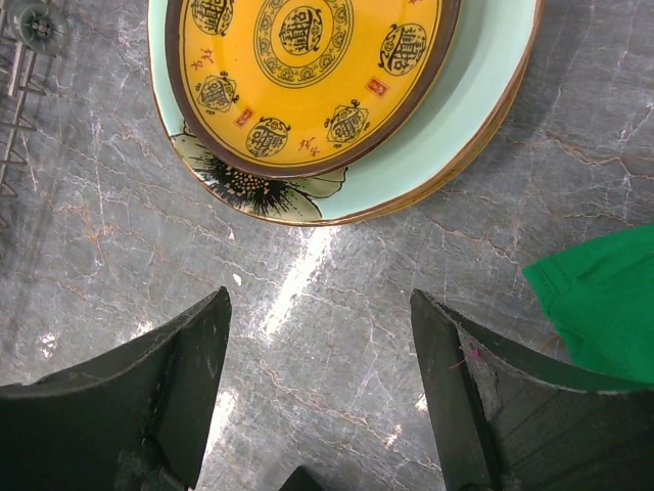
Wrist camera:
Work out how much farther point (399, 352) lies from the camera than point (651, 365) does.
(A) 15cm
(B) 9cm
Answer: (B)
What's the z-distance of point (281, 126) from the camera?
(A) 41cm
(B) 20cm
(C) 10cm
(D) 5cm
Answer: (B)
Along the viewing direction, how far away is point (98, 16)?
(A) 16cm
(B) 29cm
Answer: (B)
What's the z-distance of point (152, 49) from the camera?
(A) 10cm
(B) 22cm
(C) 5cm
Answer: (B)
What's the z-distance of point (508, 291) from the camera?
(A) 19cm
(B) 38cm
Answer: (A)
I'm wondering how far point (281, 126) is from point (651, 365).
(A) 18cm
(B) 9cm
Answer: (A)
